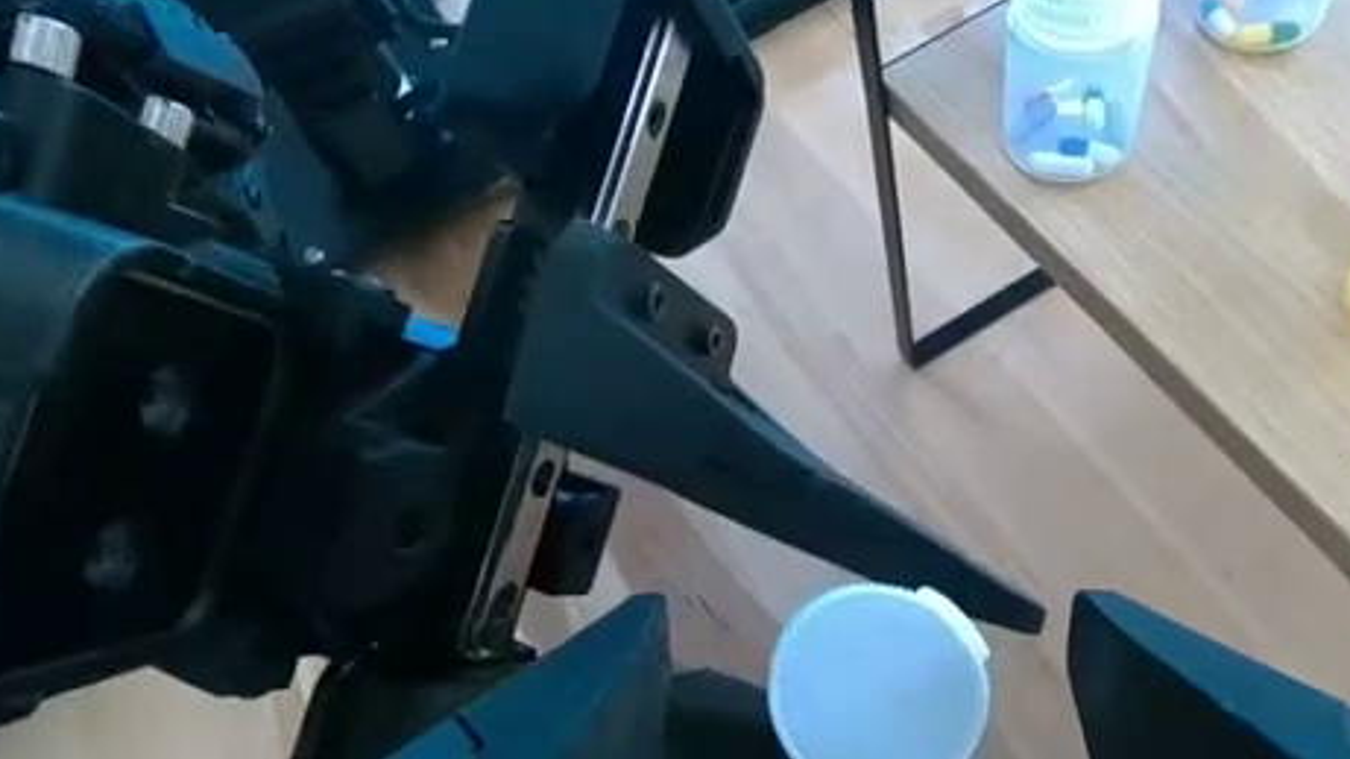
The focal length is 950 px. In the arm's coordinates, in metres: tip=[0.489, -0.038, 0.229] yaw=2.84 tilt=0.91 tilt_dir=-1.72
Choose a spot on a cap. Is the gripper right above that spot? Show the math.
Cap: at (879, 695)
Where the gripper would land: (891, 636)
Offset right in the image ≈ -0.002 m
Offset up in the image ≈ -0.006 m
Image right, in the arm's axes = (cos(yaw), sin(yaw)) = (cos(2.84), sin(2.84)) = (-0.955, 0.297)
Image up, in the arm's axes = (-sin(yaw), cos(yaw)) = (-0.297, -0.955)
Move = offset right × image right + offset up × image up = -0.002 × (-0.955, 0.297) + (-0.006) × (-0.297, -0.955) = (0.004, 0.005) m
Goal = tip + move = (0.489, -0.038) + (0.004, 0.005) = (0.493, -0.033) m
Distance to move = √(0.004² + 0.005²) = 0.006 m
Lined up (within 0.02 m)? 0.006 < 0.02, so yes
